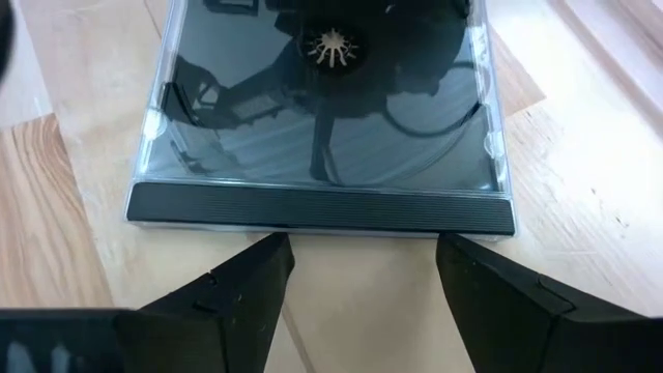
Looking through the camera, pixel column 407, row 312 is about 4 inches away.
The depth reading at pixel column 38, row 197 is 5 inches.
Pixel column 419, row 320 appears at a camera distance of 4 inches.
